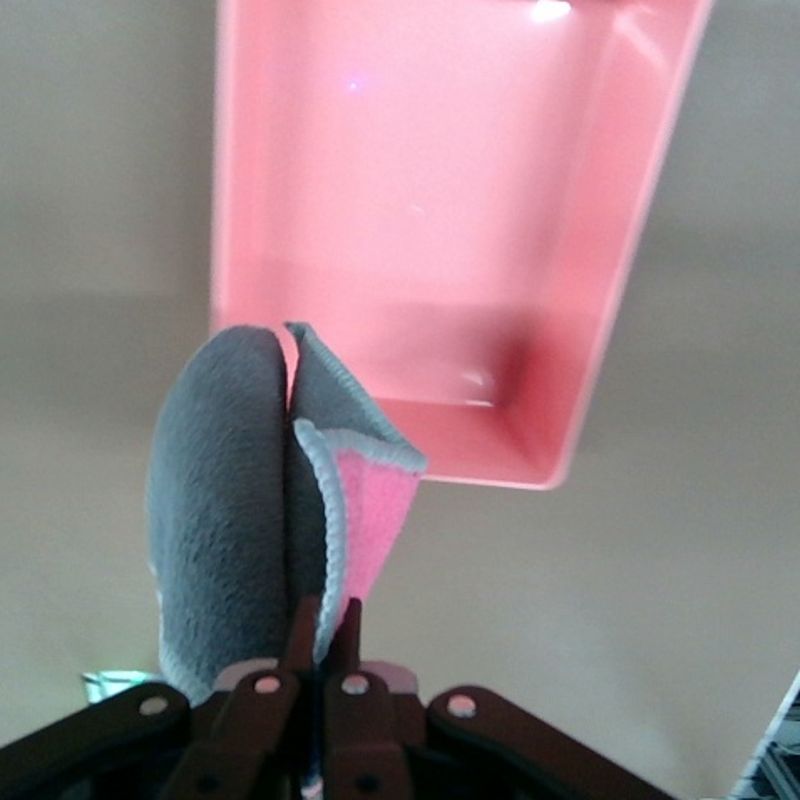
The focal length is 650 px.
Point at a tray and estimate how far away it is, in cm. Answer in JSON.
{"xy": [439, 163], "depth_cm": 44.7}
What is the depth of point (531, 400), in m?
0.50
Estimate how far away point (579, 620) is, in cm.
64.2
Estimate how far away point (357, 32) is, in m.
0.41
